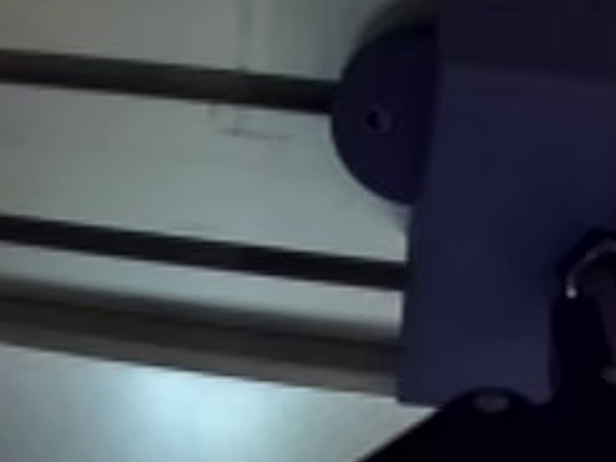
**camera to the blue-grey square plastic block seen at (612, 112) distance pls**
About 16.3cm.

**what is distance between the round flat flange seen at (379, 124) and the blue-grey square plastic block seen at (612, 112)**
About 8.0cm.

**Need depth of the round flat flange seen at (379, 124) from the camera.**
About 23.4cm.

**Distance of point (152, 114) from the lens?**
About 25.0cm.

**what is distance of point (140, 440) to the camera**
About 29.0cm.

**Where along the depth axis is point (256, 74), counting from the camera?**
About 24.6cm.

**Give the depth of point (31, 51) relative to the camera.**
About 25.2cm.

